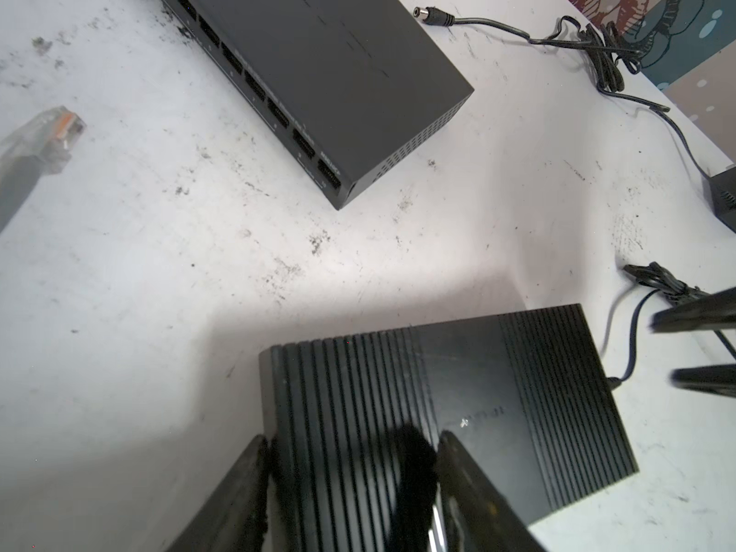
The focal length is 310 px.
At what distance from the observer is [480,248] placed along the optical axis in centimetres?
17.2

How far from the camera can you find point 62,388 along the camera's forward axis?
8.6 cm

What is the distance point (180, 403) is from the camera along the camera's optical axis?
0.097 meters

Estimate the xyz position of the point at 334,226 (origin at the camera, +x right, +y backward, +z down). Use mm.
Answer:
(-16, -138, -21)

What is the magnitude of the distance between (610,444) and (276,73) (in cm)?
19.0

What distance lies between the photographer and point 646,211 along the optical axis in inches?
10.16

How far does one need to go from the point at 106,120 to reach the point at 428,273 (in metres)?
0.145

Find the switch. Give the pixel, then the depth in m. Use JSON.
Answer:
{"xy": [460, 397], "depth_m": 0.107}

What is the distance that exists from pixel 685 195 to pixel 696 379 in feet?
0.838

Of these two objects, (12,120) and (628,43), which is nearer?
(12,120)

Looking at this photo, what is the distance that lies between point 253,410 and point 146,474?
3.3cm

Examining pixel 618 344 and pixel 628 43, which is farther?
pixel 628 43

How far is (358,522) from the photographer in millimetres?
83

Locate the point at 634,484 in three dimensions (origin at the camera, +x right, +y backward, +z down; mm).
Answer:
(135, -167, 99)

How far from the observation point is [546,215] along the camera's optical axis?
0.670ft

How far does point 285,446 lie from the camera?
3.22 inches

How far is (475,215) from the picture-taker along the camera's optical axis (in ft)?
0.583

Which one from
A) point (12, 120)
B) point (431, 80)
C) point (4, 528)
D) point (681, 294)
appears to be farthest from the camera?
point (681, 294)
